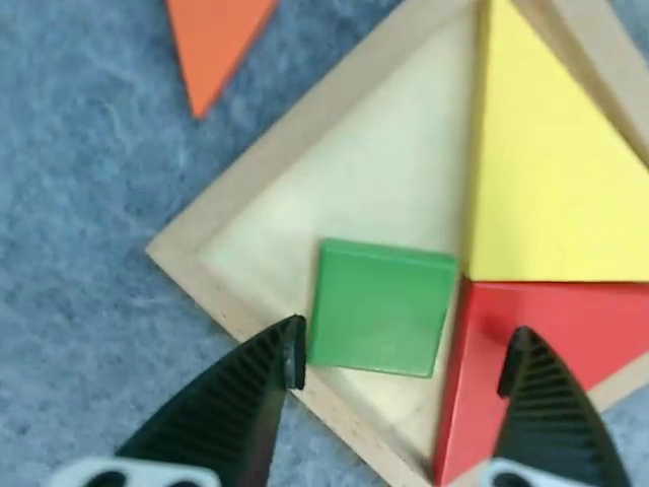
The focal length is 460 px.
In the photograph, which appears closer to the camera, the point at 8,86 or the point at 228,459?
the point at 228,459

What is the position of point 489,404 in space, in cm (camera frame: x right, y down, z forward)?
(4.3, 4.5, 12.9)

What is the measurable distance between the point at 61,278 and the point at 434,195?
106 mm

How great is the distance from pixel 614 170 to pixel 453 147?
0.038 meters

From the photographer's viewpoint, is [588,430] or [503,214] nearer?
[588,430]

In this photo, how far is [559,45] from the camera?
103 mm

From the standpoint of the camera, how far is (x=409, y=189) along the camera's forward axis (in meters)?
0.118

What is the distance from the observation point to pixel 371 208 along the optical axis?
4.70 inches

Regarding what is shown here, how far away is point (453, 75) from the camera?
0.357 ft

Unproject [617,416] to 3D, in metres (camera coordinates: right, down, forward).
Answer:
(0.087, 0.053, 0.142)

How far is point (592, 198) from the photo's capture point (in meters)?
0.111

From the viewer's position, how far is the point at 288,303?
128 mm

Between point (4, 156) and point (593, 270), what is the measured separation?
0.155 meters

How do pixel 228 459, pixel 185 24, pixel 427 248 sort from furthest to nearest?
pixel 427 248 > pixel 185 24 > pixel 228 459

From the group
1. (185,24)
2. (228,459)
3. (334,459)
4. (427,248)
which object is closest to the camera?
(228,459)

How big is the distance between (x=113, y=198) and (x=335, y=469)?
10.7cm

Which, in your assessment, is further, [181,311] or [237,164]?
[181,311]

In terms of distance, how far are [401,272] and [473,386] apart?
4.0 cm

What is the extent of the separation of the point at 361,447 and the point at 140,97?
0.373 feet

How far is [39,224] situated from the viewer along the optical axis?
4.91 inches

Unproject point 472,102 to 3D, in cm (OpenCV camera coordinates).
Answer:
(3.3, -3.4, 11.1)

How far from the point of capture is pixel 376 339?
123mm

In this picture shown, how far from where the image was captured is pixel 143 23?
110 mm
